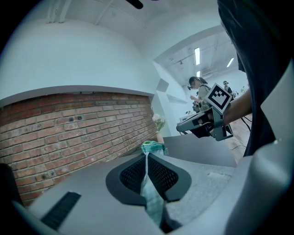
Input: Can you tell me which is farther away, the point at (205, 109) or the point at (142, 91)?
Output: point at (142, 91)
Input: What's the z-distance of the point at (178, 95) from the camera? Give it in inches.
Output: 98.5
Input: the point at (207, 120) further from lens than the point at (170, 78)
Output: no
Input: What's the distance from my viewpoint to the point at (87, 103)? Give it in inches.
Output: 20.2
Input: How far are the point at (170, 78) and the point at (103, 105) from each other? Give it in inches.
Output: 109.6
Input: How far is the point at (178, 95) located from the point at (142, 91)? Give it in inches.
Output: 82.3
Input: From where this photo was taken, how far away is the point at (103, 105)? Give it in inches.
Output: 24.8
